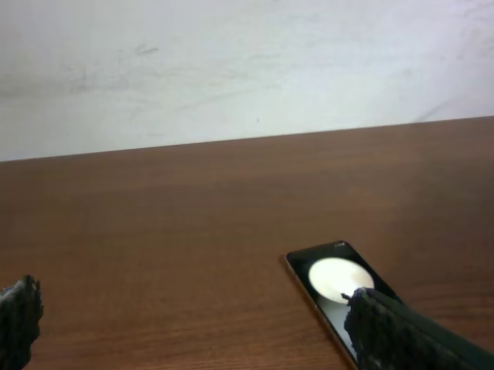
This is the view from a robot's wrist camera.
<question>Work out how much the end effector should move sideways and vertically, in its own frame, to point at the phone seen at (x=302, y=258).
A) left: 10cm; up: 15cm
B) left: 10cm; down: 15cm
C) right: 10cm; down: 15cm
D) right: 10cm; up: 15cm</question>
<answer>C</answer>
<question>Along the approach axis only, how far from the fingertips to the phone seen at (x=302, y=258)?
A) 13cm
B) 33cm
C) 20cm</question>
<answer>C</answer>
